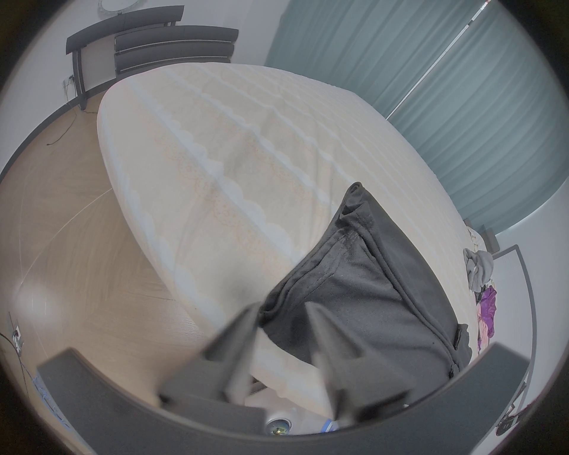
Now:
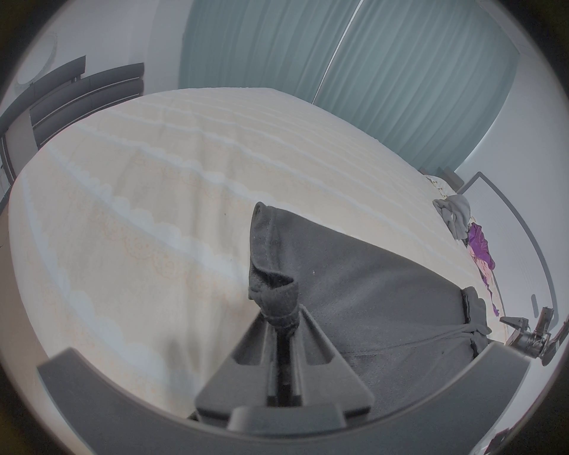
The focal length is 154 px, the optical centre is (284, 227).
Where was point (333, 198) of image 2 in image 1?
[391, 202]
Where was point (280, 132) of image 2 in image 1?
[363, 140]
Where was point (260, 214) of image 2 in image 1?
[357, 189]
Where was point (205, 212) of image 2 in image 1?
[323, 174]
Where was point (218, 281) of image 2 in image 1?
[329, 212]
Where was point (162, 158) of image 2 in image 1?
[291, 127]
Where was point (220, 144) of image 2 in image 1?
[327, 134]
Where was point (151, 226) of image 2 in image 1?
[292, 166]
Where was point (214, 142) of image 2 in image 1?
[323, 130]
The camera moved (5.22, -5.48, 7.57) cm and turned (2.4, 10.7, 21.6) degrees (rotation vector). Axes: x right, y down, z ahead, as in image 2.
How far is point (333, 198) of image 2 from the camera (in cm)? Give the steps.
In image 1: (391, 202)
Lens distortion: too large to triangulate
Depth by eye ~ 19.5 cm
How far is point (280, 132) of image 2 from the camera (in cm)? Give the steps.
In image 1: (363, 140)
Lens distortion: too large to triangulate
Depth by eye ~ 28.1 cm
